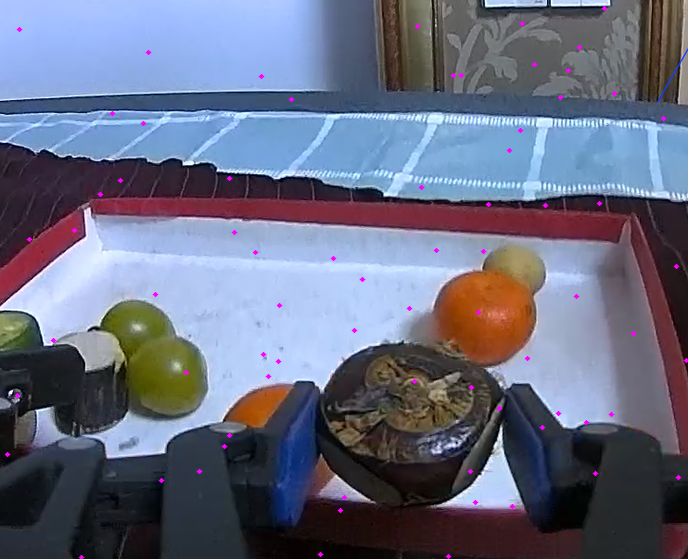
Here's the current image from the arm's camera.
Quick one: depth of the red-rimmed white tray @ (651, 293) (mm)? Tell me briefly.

The depth is 281 mm.

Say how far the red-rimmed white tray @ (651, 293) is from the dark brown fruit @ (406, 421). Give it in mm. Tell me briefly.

Close to 195 mm.

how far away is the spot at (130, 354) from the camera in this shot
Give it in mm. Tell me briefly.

It's roughly 287 mm from the lens.

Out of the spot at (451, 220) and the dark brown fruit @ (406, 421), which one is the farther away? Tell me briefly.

The spot at (451, 220) is further.

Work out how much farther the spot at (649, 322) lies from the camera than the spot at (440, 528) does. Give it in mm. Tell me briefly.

Around 77 mm deeper.

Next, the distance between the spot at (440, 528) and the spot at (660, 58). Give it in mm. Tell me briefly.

roughly 850 mm

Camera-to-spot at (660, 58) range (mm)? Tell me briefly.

842 mm from the camera.

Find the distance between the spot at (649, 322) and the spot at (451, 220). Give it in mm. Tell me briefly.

The distance is about 121 mm.

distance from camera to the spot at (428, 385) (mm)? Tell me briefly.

Close to 136 mm.

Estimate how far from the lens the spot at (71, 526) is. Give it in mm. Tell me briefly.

About 70 mm from the camera.

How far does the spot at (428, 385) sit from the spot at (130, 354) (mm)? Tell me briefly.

roughly 186 mm

